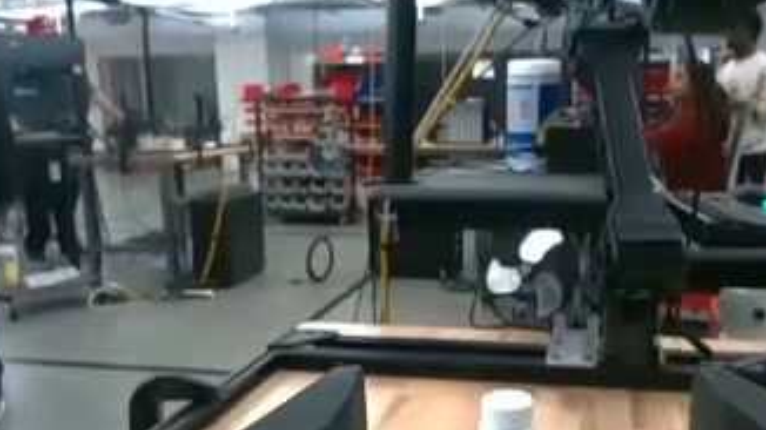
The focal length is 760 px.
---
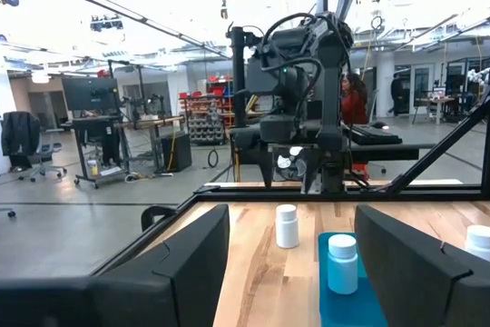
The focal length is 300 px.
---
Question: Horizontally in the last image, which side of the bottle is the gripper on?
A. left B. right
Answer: A. left

